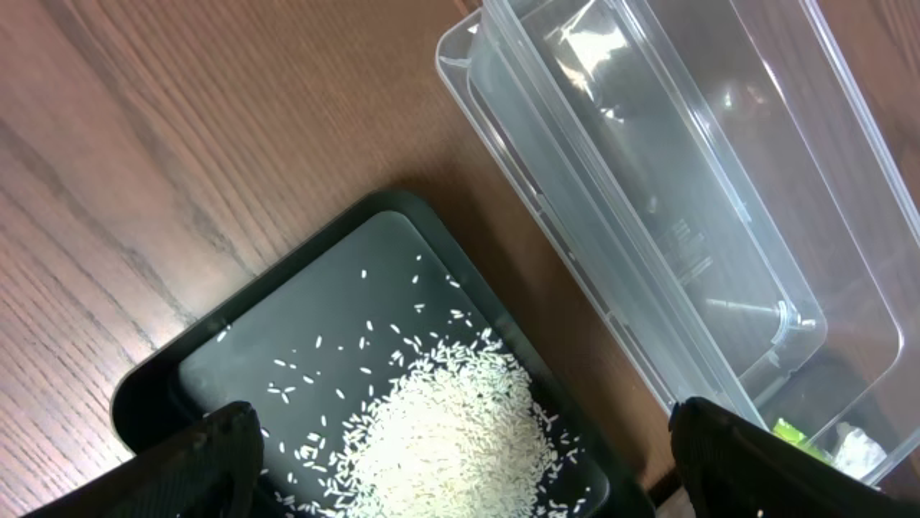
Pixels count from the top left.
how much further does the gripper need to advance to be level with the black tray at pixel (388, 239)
About 19.0 cm, forward only.

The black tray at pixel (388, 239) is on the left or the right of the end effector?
left

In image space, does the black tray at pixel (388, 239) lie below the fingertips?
No.

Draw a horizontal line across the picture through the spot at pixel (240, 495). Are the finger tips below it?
No.

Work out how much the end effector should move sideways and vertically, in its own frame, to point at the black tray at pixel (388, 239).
Go 4.5 cm left and 4.2 cm down.

